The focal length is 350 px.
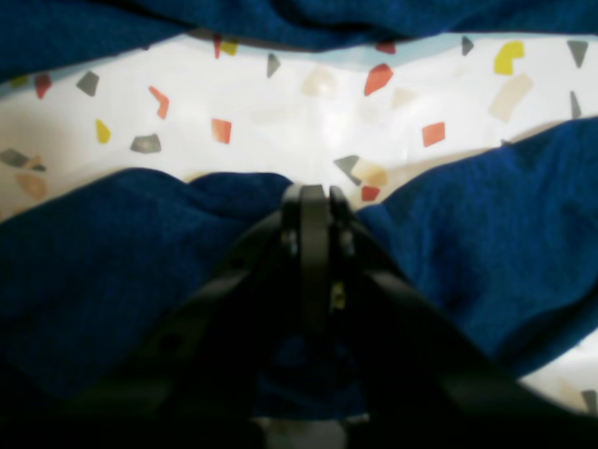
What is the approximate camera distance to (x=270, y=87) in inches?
4.69

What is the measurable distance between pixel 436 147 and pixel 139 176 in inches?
3.95

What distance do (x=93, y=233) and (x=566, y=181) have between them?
0.16 metres

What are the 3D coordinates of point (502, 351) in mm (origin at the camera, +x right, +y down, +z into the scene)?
(67, 42, 110)

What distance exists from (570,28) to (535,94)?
0.075 feet

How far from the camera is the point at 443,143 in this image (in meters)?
0.12

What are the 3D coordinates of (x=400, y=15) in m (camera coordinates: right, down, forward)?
(0.029, -0.061, 0.100)

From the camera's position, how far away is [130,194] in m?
0.11

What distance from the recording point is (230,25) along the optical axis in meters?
0.11

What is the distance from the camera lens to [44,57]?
0.12 metres

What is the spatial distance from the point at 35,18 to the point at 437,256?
0.15 metres

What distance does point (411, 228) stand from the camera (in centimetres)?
10.9

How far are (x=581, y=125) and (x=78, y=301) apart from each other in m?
0.18

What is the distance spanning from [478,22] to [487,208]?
0.199ft

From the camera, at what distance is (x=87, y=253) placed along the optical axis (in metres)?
0.12

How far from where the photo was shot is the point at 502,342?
11.0 centimetres

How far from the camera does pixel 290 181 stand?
0.391 feet

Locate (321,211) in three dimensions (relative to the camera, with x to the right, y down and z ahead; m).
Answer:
(0.006, -0.004, 0.098)
